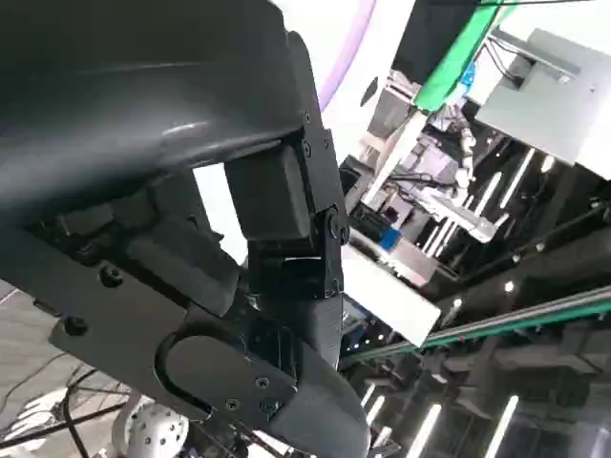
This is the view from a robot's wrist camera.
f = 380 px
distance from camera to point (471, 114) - 2.22 m.
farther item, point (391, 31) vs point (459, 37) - Point (459, 37).
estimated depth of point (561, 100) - 1.26 m.
